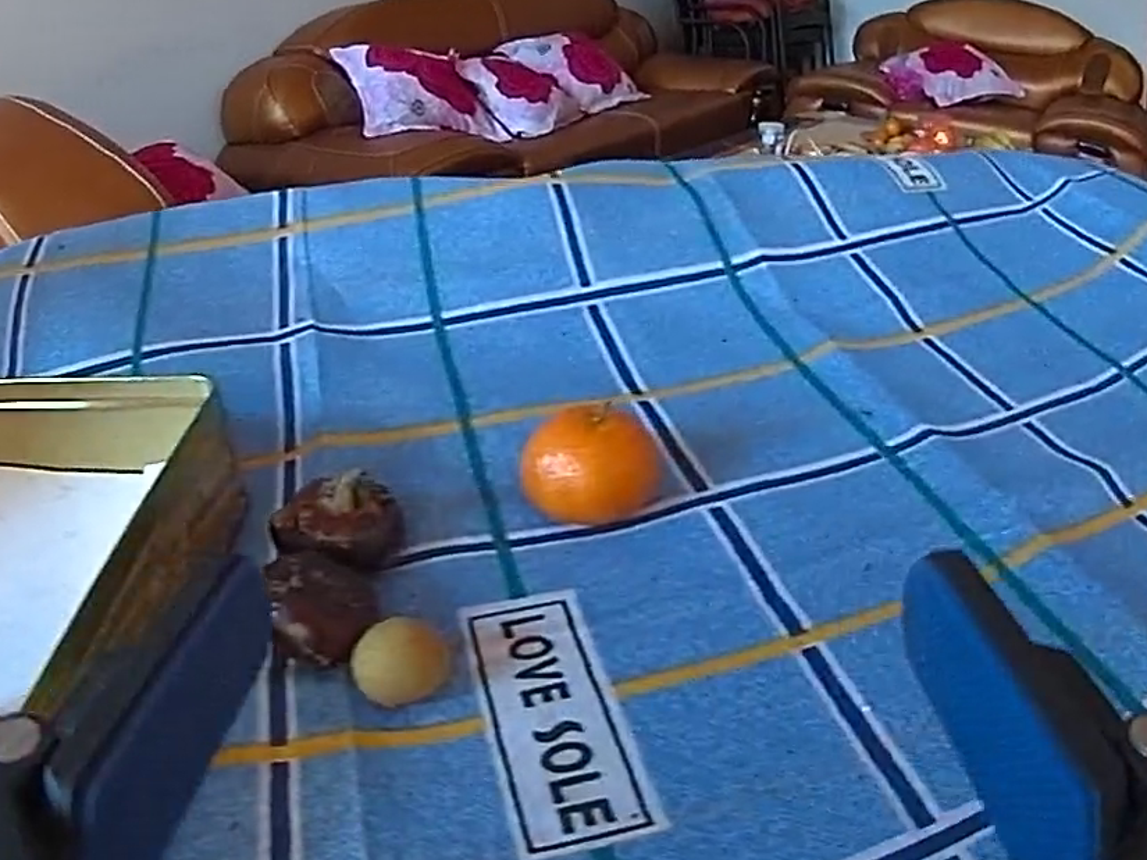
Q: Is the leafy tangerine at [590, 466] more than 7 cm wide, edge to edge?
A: no
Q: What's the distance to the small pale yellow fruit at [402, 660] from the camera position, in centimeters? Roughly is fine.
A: 22 cm
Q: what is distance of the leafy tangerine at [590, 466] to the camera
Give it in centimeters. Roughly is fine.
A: 29 cm
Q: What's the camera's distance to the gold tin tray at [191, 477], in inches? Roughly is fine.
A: 10 in
